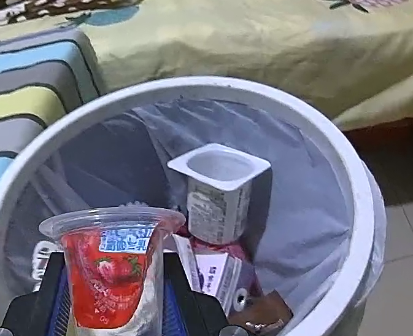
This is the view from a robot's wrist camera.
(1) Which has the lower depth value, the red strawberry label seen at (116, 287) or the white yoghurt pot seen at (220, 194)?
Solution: Pretty sure it's the red strawberry label.
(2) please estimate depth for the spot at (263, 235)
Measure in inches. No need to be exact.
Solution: About 12 in.
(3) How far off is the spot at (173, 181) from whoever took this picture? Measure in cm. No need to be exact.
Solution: 35 cm, roughly.
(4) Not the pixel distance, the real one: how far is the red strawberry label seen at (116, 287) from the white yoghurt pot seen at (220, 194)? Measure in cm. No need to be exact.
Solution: About 18 cm, straight-line.
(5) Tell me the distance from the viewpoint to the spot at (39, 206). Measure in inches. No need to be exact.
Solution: Approximately 10 in.
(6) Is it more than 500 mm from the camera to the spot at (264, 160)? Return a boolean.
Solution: False
